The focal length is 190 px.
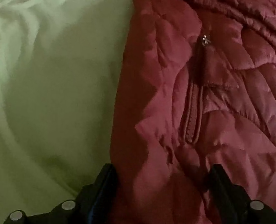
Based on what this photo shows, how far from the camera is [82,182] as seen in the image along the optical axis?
0.429ft

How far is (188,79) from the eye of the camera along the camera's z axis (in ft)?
0.513

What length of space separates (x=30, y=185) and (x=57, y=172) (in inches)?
0.95

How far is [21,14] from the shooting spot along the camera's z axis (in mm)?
185

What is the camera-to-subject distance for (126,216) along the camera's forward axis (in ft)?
0.285

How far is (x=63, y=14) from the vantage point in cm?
19.8

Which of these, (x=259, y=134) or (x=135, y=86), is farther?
(x=259, y=134)

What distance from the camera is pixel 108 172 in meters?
0.099

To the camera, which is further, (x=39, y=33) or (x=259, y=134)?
(x=39, y=33)

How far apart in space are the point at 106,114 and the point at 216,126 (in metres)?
0.090

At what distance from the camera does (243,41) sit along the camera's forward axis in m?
0.222

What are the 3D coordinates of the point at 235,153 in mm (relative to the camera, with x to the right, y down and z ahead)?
(74, 31, 130)

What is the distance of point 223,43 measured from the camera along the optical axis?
20.5cm

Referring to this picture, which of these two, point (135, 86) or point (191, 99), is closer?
point (135, 86)

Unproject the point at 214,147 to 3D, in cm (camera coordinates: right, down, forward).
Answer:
(5.4, 2.6, 12.8)

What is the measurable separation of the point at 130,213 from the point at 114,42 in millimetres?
166

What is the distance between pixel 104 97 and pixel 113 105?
0.038 feet
